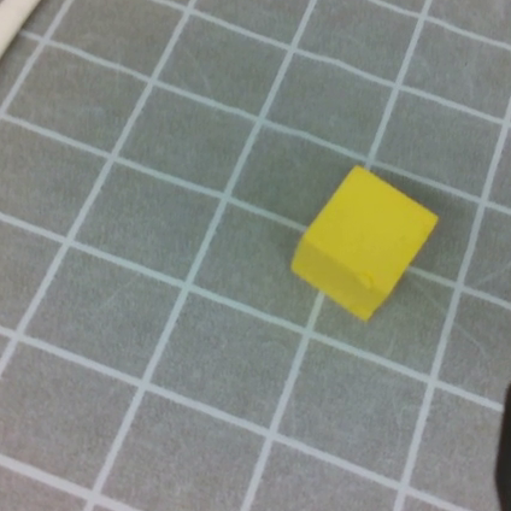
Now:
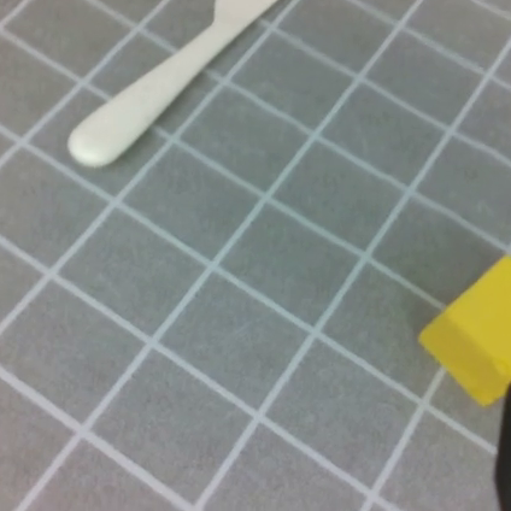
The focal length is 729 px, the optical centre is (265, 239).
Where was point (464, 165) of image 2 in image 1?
[311, 82]
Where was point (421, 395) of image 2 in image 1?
[304, 325]
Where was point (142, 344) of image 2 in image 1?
[7, 339]
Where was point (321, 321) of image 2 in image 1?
[191, 273]
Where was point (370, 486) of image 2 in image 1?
[267, 426]
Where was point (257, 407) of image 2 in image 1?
[140, 376]
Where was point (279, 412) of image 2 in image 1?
[163, 376]
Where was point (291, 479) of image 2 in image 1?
[186, 438]
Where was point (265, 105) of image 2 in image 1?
[93, 59]
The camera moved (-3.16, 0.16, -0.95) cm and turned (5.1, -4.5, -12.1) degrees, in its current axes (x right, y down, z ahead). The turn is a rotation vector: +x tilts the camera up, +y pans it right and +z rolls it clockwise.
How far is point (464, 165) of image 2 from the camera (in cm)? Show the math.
Match in image 1: (311, 82)
Lens distortion: small
Corrected for the turn = (311, 82) rotated by (-5.1, 4.5, 12.1) degrees = (392, 166)
Disparity in x = 392 - 464 = -72 px
Pixels from centre = 392 - 265 = 127 px
Depth = (focal length * move right - pixels from centre * move ahead) / disparity = (729 * (-3.16) - 127 * (-0.95)) / (-72) = (-2303.64 - (-120.65)) / (-72) = -2182.99 / (-72) = 30.3 cm
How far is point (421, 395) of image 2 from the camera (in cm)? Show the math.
Match in image 1: (304, 325)
Lens distortion: small
Corrected for the turn = (304, 325) rotated by (-5.1, 4.5, 12.1) degrees = (336, 405)
Disparity in x = 336 - 421 = -85 px
Pixels from centre = 336 - 265 = 71 px
Depth = (focal length * move right - pixels from centre * move ahead) / disparity = (729 * (-3.16) - 71 * (-0.95)) / (-85) = (-2303.64 - (-67.45)) / (-85) = -2236.19 / (-85) = 26.3 cm
